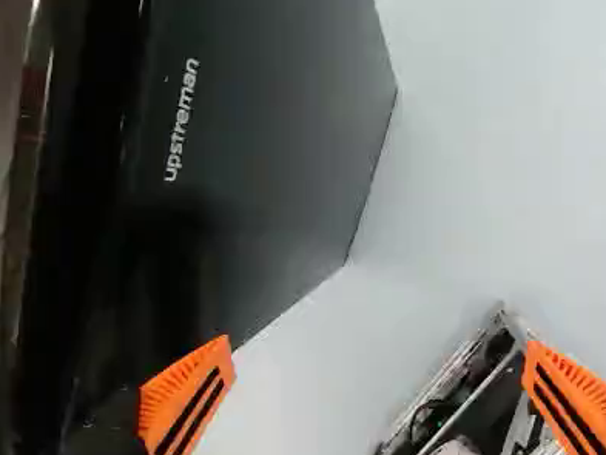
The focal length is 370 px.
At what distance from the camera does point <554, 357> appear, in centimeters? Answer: 13.8 centimeters
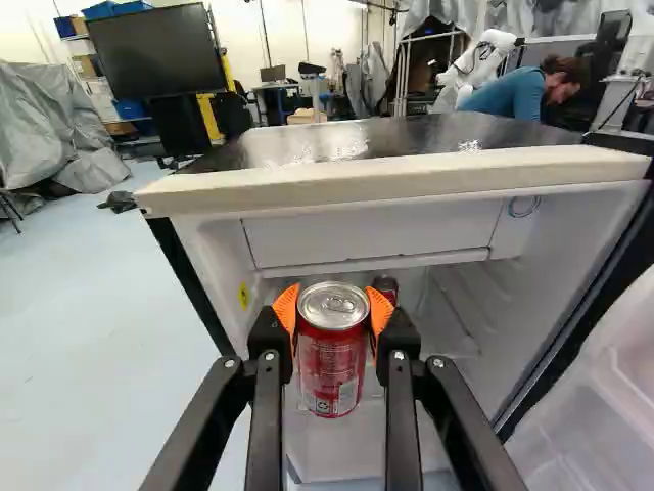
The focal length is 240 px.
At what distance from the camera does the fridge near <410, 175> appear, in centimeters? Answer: 19.6 centimeters
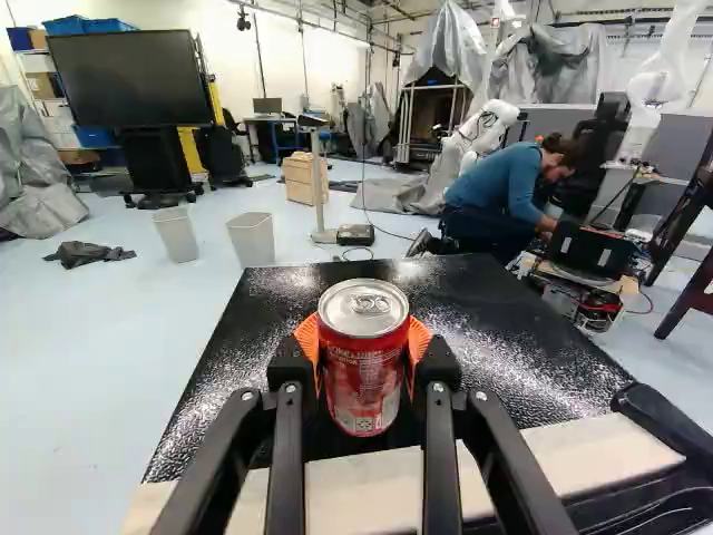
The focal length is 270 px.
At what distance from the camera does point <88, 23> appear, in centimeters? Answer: 284.9 centimeters
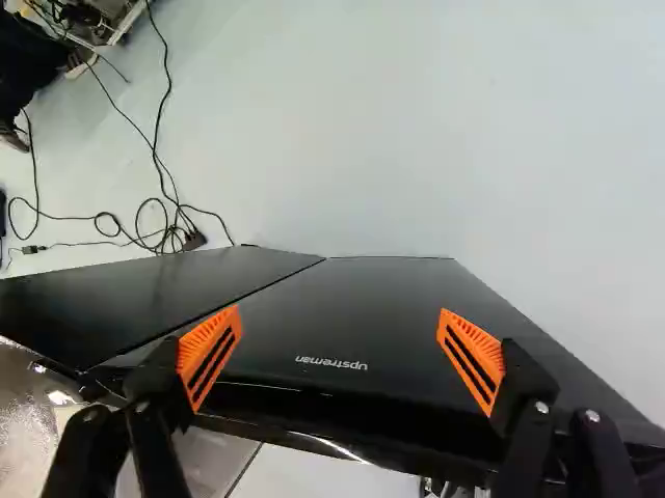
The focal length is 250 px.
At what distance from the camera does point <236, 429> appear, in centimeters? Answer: 19.2 centimeters
